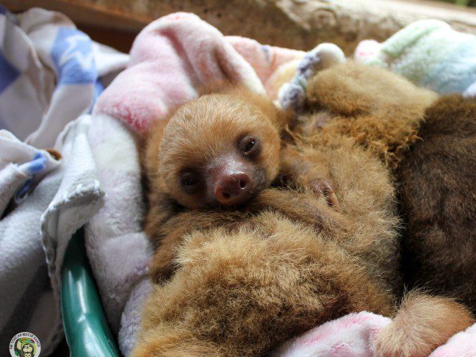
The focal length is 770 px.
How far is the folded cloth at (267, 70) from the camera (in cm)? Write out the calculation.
Edges: (228, 41), (286, 80)
Real span ≈ 4.5 cm
Span in pixels = √((286 - 228)² + (80 - 41)²) = 70 px
Depth = focal length × real span / span in pixels = 770 × 4.5 / 70 = 49.5 cm
